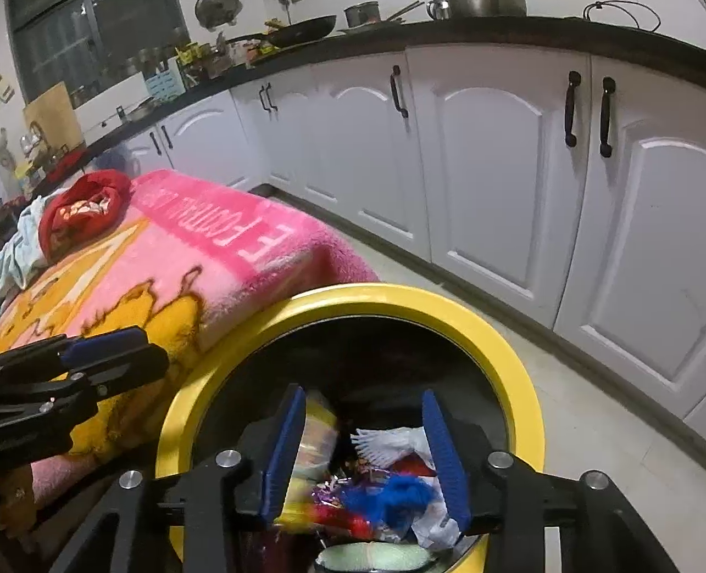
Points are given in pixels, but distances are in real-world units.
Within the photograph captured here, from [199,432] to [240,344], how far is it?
0.09m

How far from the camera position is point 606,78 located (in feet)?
0.98

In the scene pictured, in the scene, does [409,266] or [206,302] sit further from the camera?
[409,266]

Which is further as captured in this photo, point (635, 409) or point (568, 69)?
point (635, 409)

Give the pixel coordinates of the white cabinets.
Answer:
(670, 226)

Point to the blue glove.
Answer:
(394, 495)

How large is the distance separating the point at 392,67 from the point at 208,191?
1.590ft

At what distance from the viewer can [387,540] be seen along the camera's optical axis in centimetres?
28.9

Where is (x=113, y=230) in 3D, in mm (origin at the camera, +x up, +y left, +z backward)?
(108, 428, -487)

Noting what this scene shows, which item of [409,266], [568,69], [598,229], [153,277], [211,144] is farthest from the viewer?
[211,144]

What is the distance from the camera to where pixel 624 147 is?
1.118 feet

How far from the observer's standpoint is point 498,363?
20.8cm

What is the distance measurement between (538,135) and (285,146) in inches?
42.79

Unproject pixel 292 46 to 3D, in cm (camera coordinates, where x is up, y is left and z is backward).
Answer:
(98.4, 25.2, -110.7)

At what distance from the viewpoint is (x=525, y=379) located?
0.19 meters

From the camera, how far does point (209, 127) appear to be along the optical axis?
4.743 ft

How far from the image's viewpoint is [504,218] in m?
0.64

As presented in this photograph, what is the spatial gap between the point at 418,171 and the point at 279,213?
1.778ft

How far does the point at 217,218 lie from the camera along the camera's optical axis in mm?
372
